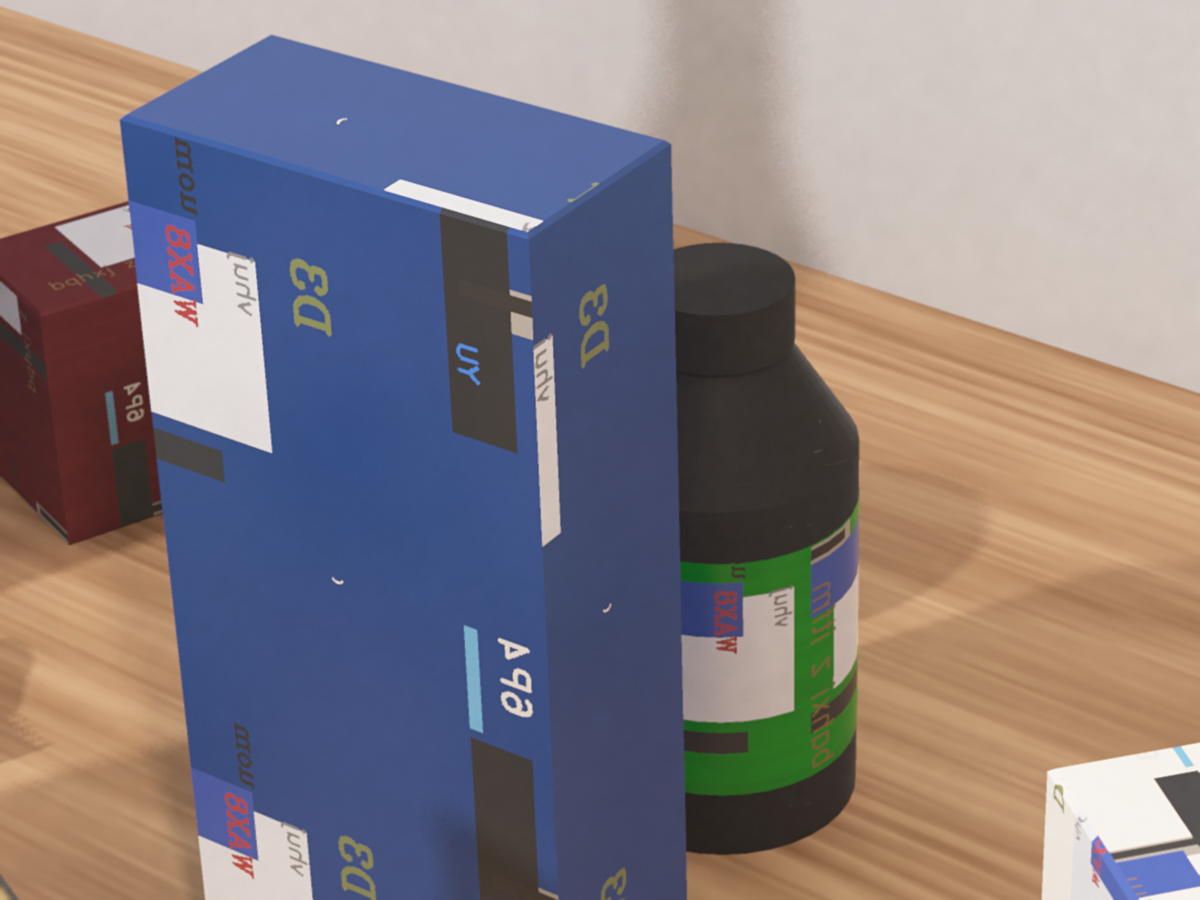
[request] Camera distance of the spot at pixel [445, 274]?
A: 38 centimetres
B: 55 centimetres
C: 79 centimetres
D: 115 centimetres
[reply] B: 55 centimetres
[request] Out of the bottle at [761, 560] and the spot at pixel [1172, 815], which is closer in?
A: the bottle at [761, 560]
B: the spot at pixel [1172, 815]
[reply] B: the spot at pixel [1172, 815]
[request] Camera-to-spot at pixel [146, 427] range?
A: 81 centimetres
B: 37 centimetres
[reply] A: 81 centimetres
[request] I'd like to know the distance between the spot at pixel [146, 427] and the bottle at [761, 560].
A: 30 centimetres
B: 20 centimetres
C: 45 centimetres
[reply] B: 20 centimetres
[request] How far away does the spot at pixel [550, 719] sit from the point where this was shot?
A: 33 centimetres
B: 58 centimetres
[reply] B: 58 centimetres
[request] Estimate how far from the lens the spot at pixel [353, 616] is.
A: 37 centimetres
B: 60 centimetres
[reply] B: 60 centimetres
